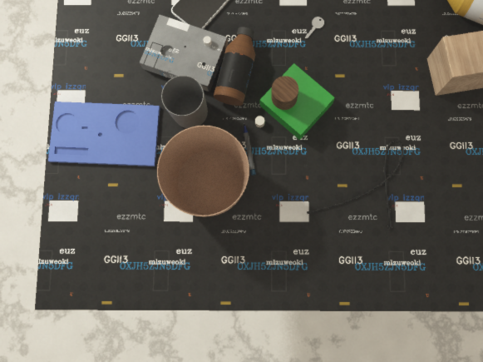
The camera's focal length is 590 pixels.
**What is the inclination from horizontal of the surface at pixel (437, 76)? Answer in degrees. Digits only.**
90

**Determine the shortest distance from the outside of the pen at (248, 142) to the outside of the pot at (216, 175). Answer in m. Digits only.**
0.014

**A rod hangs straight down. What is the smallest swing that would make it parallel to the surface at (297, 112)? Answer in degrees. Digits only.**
90

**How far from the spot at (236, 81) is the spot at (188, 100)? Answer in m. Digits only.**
0.101

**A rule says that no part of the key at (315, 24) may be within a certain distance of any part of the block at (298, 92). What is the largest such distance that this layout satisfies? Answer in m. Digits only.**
0.065

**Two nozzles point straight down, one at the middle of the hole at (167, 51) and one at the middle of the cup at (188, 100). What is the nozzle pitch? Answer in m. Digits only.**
0.108

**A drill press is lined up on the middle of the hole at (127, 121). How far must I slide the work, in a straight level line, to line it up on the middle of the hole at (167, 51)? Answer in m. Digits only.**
0.141

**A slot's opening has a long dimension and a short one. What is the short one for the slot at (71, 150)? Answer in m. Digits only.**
0.013

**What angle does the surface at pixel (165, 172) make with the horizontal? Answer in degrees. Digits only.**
84

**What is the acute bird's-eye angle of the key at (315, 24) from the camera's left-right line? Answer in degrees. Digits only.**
42

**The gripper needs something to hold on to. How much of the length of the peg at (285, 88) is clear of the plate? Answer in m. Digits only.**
0.048

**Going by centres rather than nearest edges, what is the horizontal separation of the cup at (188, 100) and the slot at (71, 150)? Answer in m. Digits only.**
0.218

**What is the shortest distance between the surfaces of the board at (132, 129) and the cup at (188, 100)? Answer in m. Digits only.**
0.023

